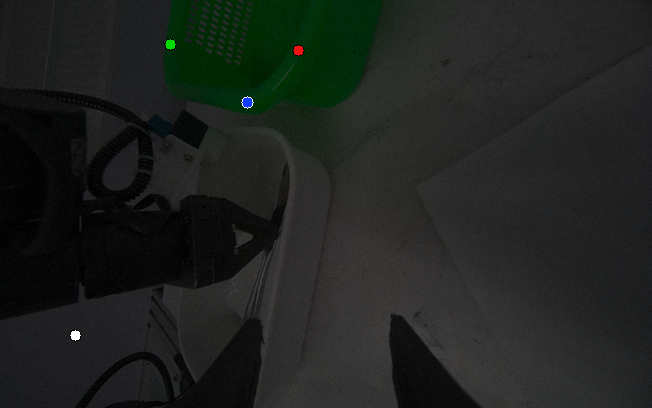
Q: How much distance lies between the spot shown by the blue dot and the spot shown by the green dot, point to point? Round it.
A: Roughly 0.21 m in a straight line.
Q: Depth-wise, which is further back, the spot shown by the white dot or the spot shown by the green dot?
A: It would be the spot shown by the white dot.
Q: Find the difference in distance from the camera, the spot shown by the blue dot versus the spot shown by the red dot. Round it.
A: 0.03 m, approximately.
